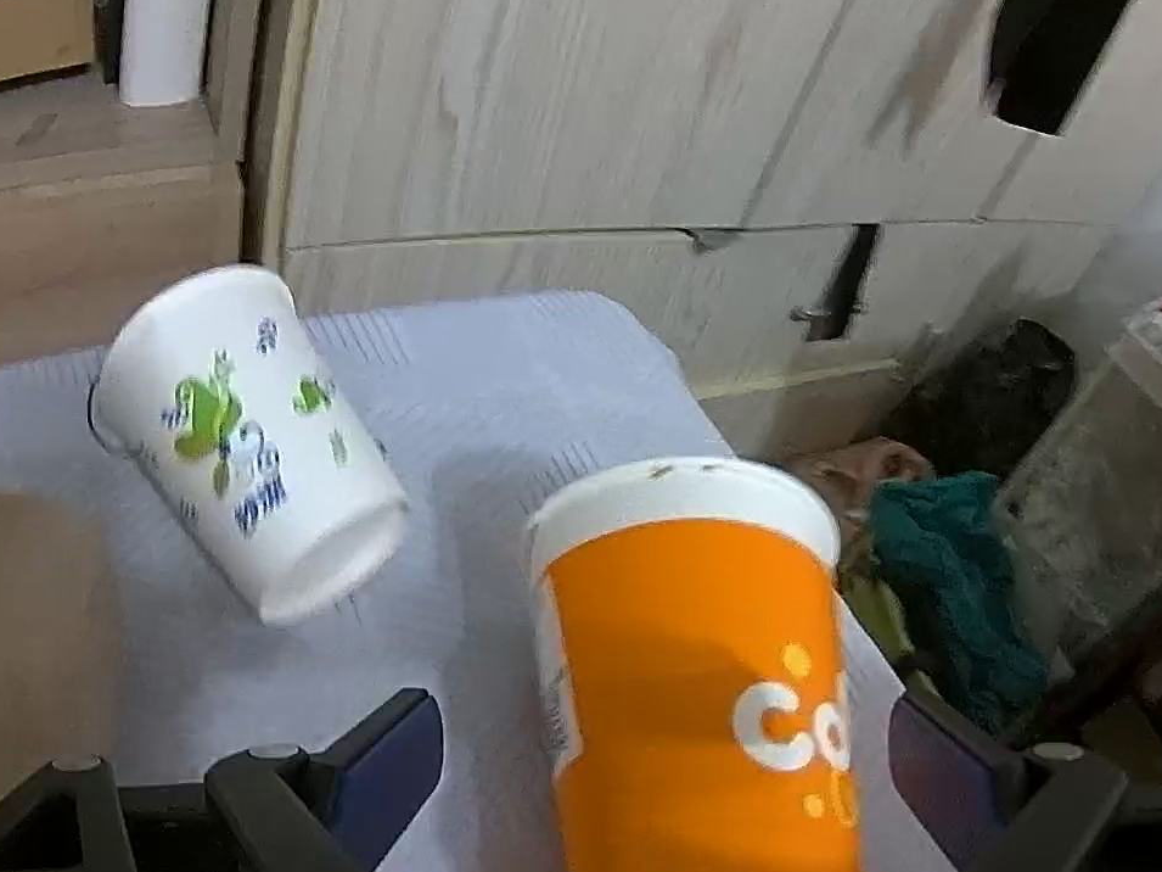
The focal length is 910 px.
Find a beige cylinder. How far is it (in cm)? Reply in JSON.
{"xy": [7, 672], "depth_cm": 14.2}
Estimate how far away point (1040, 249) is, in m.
1.083
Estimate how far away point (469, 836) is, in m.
0.220
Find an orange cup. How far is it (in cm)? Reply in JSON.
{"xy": [683, 583], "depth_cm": 19.6}
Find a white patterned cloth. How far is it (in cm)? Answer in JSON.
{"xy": [494, 402], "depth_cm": 32.6}
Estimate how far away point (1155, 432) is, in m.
0.845
